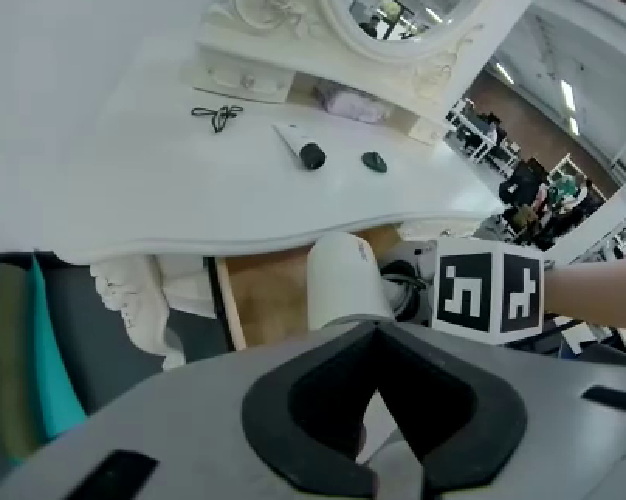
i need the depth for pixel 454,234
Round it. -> It's 23 inches away.
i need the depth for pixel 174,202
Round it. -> It's 9 inches away.
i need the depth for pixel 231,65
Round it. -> It's 12 inches away.
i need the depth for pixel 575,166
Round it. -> It's 92 inches away.
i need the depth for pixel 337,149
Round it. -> It's 15 inches away.
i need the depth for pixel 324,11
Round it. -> It's 13 inches away.
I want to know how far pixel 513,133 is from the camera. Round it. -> Maybe 119 inches.
